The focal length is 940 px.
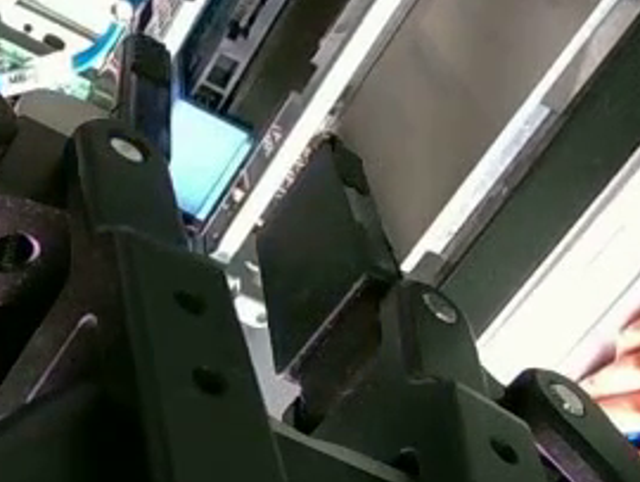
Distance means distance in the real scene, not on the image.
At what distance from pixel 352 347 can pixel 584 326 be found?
37.0 cm

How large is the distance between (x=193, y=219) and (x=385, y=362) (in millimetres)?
124

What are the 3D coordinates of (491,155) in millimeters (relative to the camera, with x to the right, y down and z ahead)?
(40, -20, 230)

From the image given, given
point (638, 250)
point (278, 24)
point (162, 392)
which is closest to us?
point (162, 392)

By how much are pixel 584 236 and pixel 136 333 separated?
0.40 metres

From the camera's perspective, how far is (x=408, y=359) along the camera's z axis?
0.12 meters

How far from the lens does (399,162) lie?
32.3 centimetres

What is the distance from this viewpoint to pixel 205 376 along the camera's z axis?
0.275 feet

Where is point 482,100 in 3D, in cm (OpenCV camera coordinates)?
(4.7, -4.2, 28.7)

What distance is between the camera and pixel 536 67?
0.25 metres

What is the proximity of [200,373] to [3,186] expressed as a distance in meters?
0.04

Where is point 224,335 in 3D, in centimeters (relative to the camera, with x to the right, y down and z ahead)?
(-0.9, 0.9, 8.9)

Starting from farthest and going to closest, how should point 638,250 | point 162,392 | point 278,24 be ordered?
1. point 638,250
2. point 278,24
3. point 162,392

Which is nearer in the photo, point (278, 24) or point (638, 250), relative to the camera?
point (278, 24)

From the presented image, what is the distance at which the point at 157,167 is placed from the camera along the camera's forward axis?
115mm

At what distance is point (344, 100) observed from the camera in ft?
1.29

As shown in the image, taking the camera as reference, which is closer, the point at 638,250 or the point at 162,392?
the point at 162,392

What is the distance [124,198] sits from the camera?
105 mm

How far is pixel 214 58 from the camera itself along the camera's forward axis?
0.22 metres

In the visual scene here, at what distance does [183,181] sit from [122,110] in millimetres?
102

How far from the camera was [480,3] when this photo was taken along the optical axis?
1.027 ft

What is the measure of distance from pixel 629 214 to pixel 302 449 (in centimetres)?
38.9
